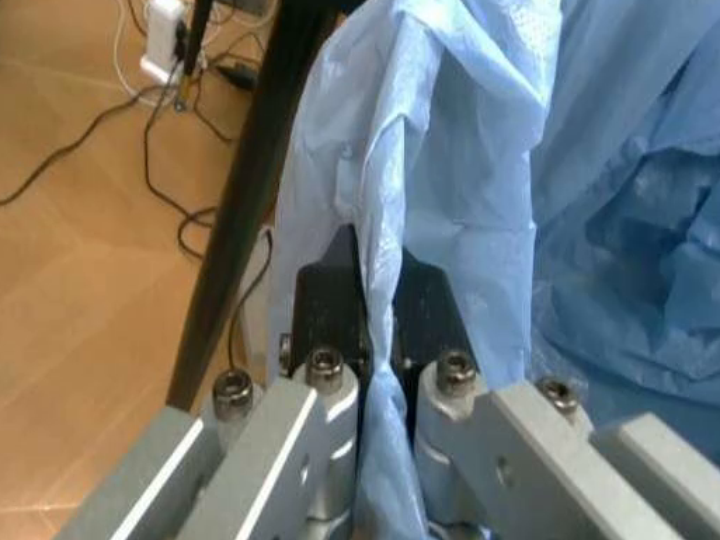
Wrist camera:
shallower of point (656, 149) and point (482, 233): Point (482, 233).
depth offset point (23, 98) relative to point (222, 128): -22.4 cm.
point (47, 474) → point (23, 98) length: 66.9 cm.
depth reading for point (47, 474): 69.6 cm.
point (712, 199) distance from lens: 16.3 cm.
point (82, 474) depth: 71.8 cm.
